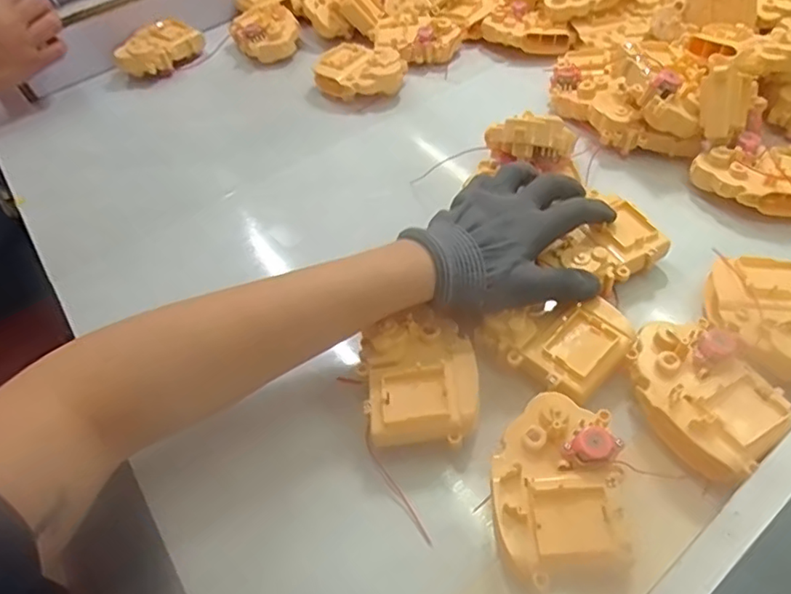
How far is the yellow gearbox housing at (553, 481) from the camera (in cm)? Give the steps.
Endpoints: (542, 392), (542, 589)
Actual span: about 10.8 cm
Apparent span = 589 - 392 = 197 px
Focal length: about 570 px
Depth = focal length * actual span / apparent span = 570 * 10.8 / 197 = 31.2 cm
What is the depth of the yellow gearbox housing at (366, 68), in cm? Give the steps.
Endpoints: (313, 68), (404, 78)
Actual span: about 10.0 cm
Apparent span = sqrt((404 - 313)^2 + (78 - 68)^2) = 92 px
Depth = focal length * actual span / apparent span = 570 * 10.0 / 92 = 62.0 cm
